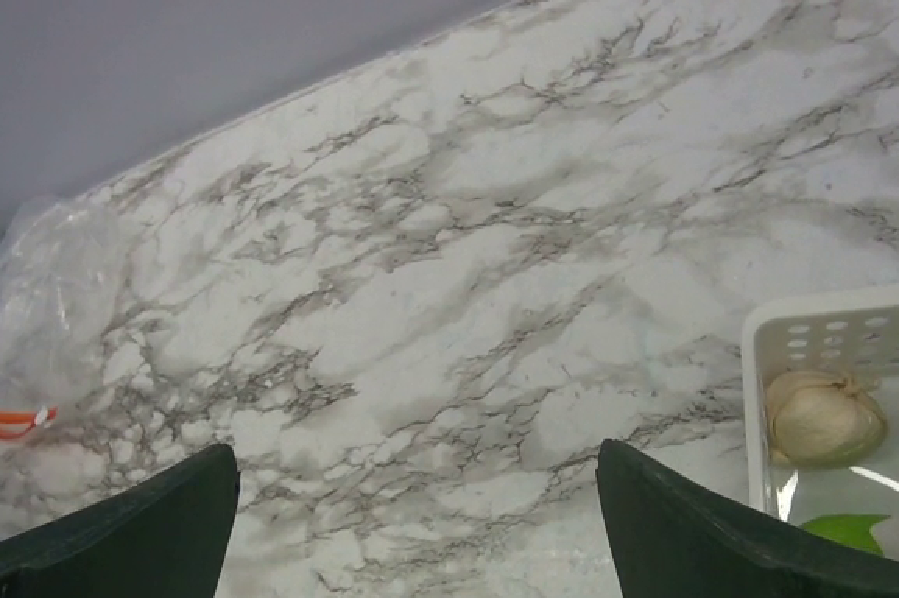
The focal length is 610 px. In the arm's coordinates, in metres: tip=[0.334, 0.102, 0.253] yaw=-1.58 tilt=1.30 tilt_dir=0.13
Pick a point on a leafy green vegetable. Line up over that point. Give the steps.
Leafy green vegetable: pixel (843, 528)
Where the gripper would land: (621, 555)
Error right in the picture ≈ 0.105 m
Error up in the picture ≈ -0.001 m
Picture right, in the arm's axes = (cos(yaw), sin(yaw)) = (cos(-1.58), sin(-1.58)) = (-0.009, -1.000)
Picture up, in the arm's axes = (-sin(yaw), cos(yaw)) = (1.000, -0.009)
Move = error right * picture right + error up * picture up = 0.105 * (-0.009, -1.000) + (-0.001) * (1.000, -0.009) = (-0.002, -0.105) m
Goal = tip + move = (0.334, 0.102) + (-0.002, -0.105) = (0.332, -0.003) m
Length of the move = sqrt((-0.002)^2 + (-0.105)^2) = 0.105 m
Already lined up (within 0.02 m)? 0.105 >= 0.02, so no
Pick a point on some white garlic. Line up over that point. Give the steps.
White garlic: pixel (821, 419)
Where the gripper would land: (621, 555)
Error right in the picture ≈ 0.108 m
Error up in the picture ≈ 0.050 m
Picture right, in the arm's axes = (cos(yaw), sin(yaw)) = (cos(-1.58), sin(-1.58)) = (-0.009, -1.000)
Picture up, in the arm's axes = (-sin(yaw), cos(yaw)) = (1.000, -0.009)
Move = error right * picture right + error up * picture up = 0.108 * (-0.009, -1.000) + 0.050 * (1.000, -0.009) = (0.049, -0.108) m
Goal = tip + move = (0.334, 0.102) + (0.049, -0.108) = (0.383, -0.006) m
Length of the move = sqrt(0.049^2 + (-0.108)^2) = 0.119 m
Already lined up (within 0.02 m)? 0.119 >= 0.02, so no
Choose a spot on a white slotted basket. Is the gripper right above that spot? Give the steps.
White slotted basket: pixel (867, 330)
Where the gripper would land: (621, 555)
Error right in the picture ≈ 0.131 m
Error up in the picture ≈ 0.081 m
Picture right, in the arm's axes = (cos(yaw), sin(yaw)) = (cos(-1.58), sin(-1.58)) = (-0.009, -1.000)
Picture up, in the arm's axes = (-sin(yaw), cos(yaw)) = (1.000, -0.009)
Move = error right * picture right + error up * picture up = 0.131 * (-0.009, -1.000) + 0.081 * (1.000, -0.009) = (0.080, -0.132) m
Goal = tip + move = (0.334, 0.102) + (0.080, -0.132) = (0.414, -0.030) m
Length of the move = sqrt(0.080^2 + (-0.132)^2) = 0.154 m
Lined up (within 0.02 m)? 0.154 >= 0.02, so no
